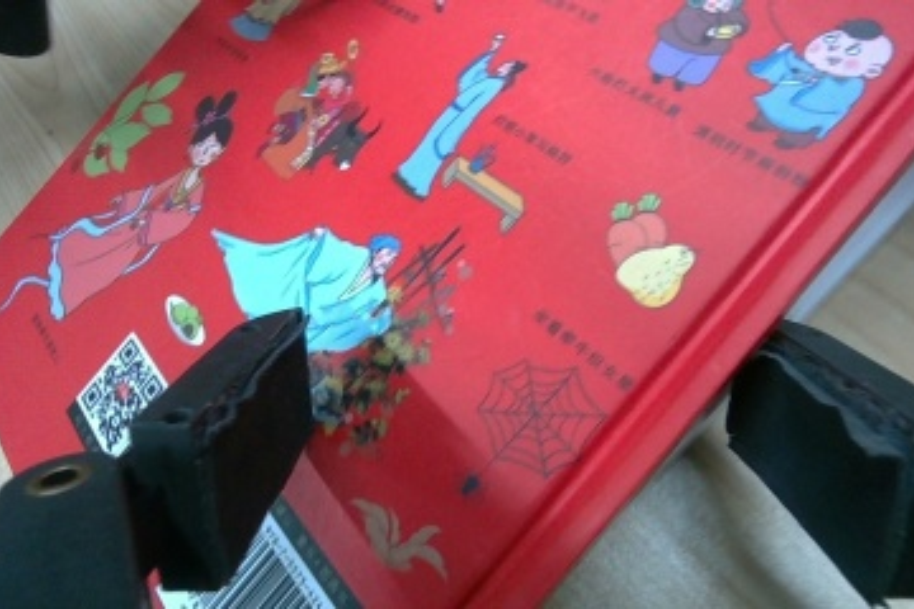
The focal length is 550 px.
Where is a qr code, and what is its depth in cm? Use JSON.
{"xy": [125, 384], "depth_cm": 11.7}
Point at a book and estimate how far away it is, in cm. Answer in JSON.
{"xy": [544, 189], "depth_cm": 9.4}
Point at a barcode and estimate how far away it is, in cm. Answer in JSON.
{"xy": [275, 582], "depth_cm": 8.5}
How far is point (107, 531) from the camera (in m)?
0.051
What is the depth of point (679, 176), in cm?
8.6
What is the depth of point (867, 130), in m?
0.078
